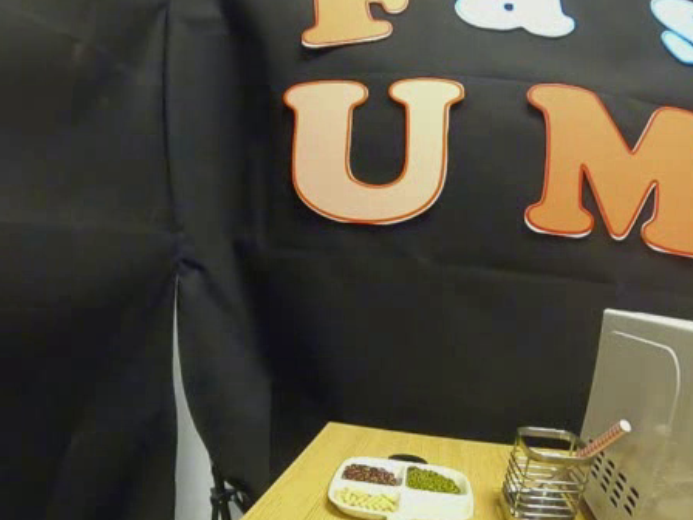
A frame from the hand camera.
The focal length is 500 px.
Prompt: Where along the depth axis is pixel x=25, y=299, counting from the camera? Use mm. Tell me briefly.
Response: 557 millimeters or so.

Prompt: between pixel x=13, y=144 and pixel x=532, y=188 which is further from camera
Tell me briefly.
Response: Farther: pixel x=532, y=188

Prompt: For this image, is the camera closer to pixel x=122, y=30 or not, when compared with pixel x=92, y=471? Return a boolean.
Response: false

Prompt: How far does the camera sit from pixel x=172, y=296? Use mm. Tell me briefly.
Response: Close to 917 millimeters.

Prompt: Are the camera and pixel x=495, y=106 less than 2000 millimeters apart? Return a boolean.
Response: true

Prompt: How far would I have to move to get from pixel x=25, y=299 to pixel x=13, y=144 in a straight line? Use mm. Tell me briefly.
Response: Around 247 millimeters.

